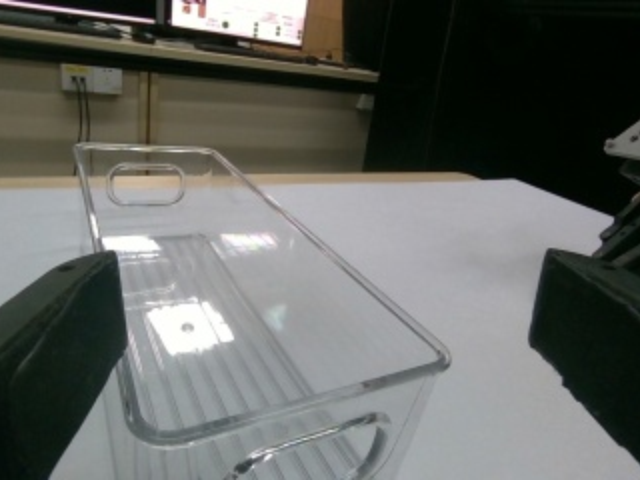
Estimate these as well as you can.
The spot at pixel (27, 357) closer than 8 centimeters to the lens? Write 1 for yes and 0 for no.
1
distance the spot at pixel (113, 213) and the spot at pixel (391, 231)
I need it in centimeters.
26.2 centimeters.
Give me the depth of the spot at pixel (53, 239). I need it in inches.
12.2 inches.
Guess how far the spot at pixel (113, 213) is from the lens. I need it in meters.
0.315 meters.
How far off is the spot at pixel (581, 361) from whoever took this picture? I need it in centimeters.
8.3 centimeters.
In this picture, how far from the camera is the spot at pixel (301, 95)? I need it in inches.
68.1 inches.
